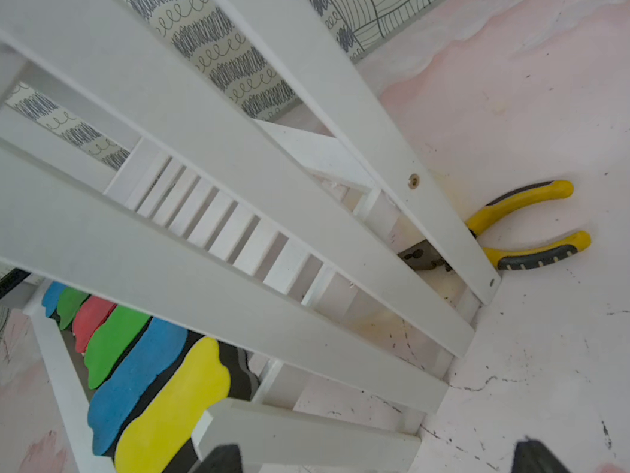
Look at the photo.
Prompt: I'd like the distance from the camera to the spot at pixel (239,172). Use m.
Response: 0.120 m

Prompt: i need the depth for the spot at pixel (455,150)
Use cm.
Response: 34.6 cm

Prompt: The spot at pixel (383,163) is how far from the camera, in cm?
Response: 16.2 cm

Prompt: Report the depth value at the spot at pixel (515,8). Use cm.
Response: 37.3 cm

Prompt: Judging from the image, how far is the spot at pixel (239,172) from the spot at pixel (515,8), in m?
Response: 0.387 m

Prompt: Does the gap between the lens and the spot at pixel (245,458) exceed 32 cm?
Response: no

